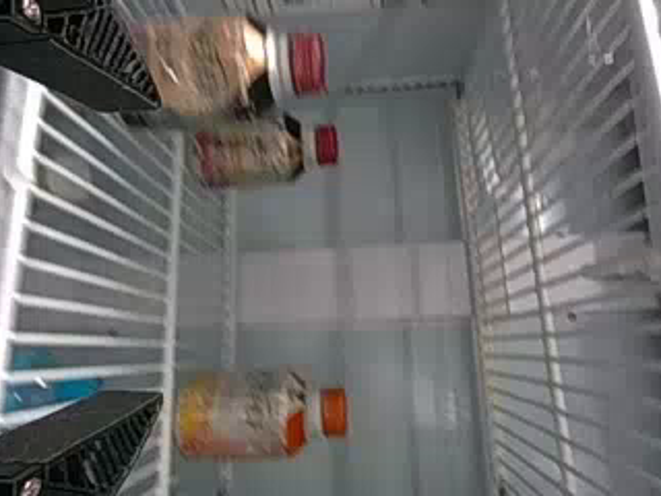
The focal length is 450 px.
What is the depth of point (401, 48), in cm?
47.3
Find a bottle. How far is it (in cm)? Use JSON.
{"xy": [255, 414], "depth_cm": 32.5}
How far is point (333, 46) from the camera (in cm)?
47.0
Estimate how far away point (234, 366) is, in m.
0.502
